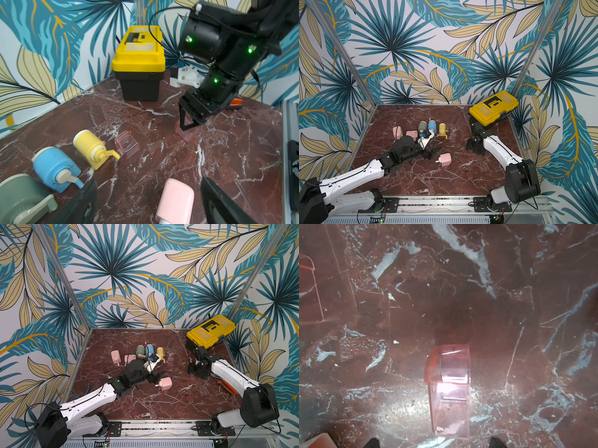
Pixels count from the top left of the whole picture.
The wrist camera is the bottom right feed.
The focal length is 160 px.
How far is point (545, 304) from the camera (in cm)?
13.4
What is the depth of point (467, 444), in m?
0.177
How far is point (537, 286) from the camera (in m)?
0.132
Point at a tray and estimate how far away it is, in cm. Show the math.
Location: (450, 392)
Edges: (447, 344), (447, 437)
Size in the image = 437 - 344 = 93 px
True size: about 9.9 cm
Distance from the camera = focal length * true size / size in the image = 160 * 9.9 / 93 = 17.0 cm
